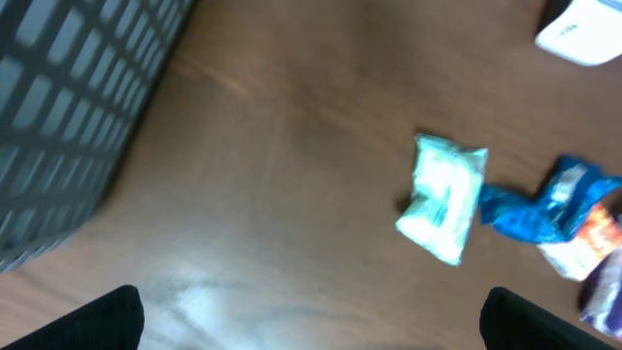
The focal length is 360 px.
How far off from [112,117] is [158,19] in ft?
0.290

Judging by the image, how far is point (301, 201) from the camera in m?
0.372

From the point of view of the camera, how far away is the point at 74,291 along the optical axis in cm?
34.0

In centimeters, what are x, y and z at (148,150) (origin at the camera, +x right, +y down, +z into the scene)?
(-16.3, -2.4, 35.7)

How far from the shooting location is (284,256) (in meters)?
0.366

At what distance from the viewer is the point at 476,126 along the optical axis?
40.0 cm

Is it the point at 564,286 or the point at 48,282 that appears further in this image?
the point at 564,286

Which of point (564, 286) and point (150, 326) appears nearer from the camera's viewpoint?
point (150, 326)

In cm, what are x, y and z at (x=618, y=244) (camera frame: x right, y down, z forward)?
(32.3, 7.3, 37.0)

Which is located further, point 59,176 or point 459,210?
point 459,210

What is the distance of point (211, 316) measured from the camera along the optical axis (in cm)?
35.4

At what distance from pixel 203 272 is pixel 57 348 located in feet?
0.985

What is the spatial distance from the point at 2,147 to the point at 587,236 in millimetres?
488

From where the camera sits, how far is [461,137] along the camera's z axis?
39.7 cm

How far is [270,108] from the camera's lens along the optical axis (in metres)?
0.375

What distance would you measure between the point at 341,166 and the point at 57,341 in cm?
32.5

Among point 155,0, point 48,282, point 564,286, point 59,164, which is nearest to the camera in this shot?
point 59,164

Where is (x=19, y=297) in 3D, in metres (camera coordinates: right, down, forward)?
(-0.279, 0.117, 0.334)

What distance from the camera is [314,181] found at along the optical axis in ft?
1.231

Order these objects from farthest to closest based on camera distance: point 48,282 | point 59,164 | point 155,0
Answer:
1. point 48,282
2. point 155,0
3. point 59,164

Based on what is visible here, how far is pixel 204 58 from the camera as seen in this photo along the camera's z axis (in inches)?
14.58

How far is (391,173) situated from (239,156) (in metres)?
0.162

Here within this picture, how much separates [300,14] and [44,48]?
0.269m
